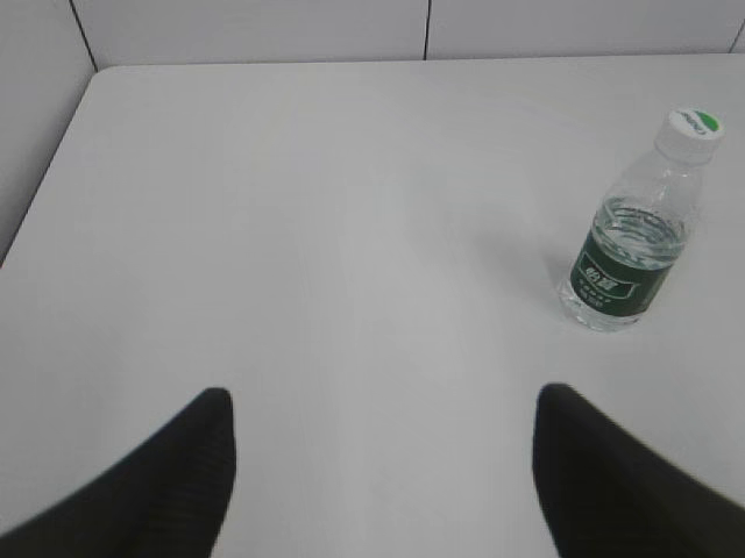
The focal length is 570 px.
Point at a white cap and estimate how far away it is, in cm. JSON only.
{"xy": [689, 136], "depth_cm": 32.4}
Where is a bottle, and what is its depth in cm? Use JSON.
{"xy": [647, 212], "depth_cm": 37.2}
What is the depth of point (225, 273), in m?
0.48
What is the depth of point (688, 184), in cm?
35.5
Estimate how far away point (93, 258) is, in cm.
49.6
